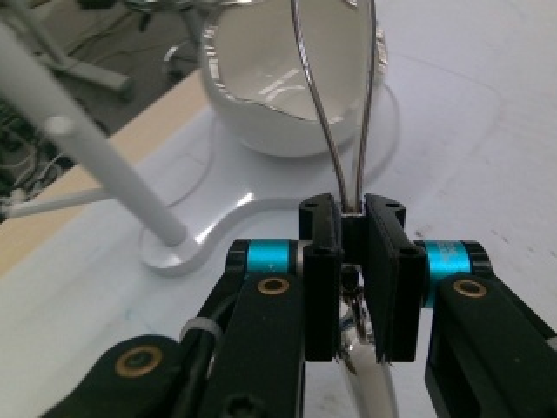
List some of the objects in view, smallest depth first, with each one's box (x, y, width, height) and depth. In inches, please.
white plastic stand: [139, 85, 260, 190]; 12.0 in
white bowl: [200, 0, 186, 157]; 12.3 in

